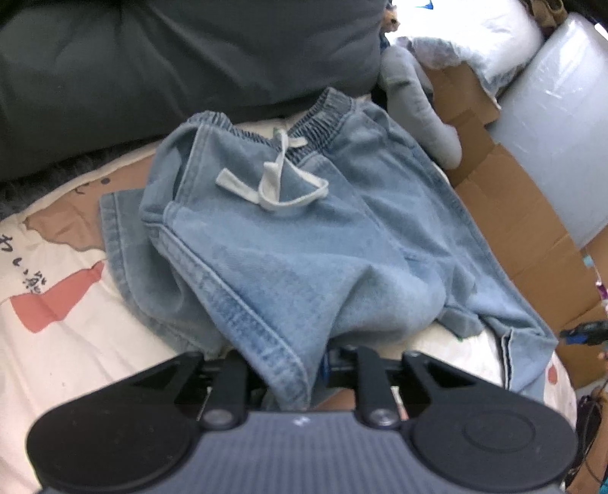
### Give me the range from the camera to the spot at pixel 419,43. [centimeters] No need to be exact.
about 50 centimeters

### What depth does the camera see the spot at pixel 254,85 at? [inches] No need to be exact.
about 13 inches

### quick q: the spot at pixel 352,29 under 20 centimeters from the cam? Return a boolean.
false

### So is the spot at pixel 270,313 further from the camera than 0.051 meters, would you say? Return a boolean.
true

